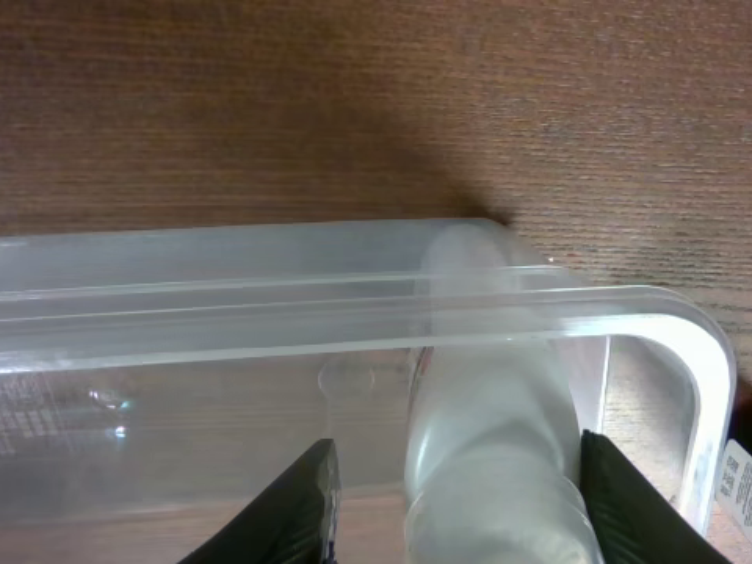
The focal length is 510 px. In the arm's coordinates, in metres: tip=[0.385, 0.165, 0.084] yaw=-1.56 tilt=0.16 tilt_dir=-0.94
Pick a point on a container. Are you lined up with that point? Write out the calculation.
Container: pixel (163, 354)
Where the gripper would land: (405, 292)
Error right in the picture ≈ -0.043 m
Error up in the picture ≈ 0.028 m (measured in the arm's xy plane; from this camera angle, the point appears below the landing spot)
Picture right, in the arm's axes = (cos(yaw), sin(yaw)) = (cos(-1.56), sin(-1.56)) = (0.011, -1.000)
Picture up, in the arm's axes = (-sin(yaw), cos(yaw)) = (1.000, 0.011)
Move = error right × picture right + error up × picture up = -0.043 × (0.011, -1.000) + 0.028 × (1.000, 0.011) = (0.028, 0.043) m
New position = tip + move = (0.385, 0.165) + (0.028, 0.043) = (0.413, 0.208) m
Length of the move = √(0.028² + 0.043²) = 0.051 m
Lined up (within 0.02 m)? 0.051 ≥ 0.02, so no
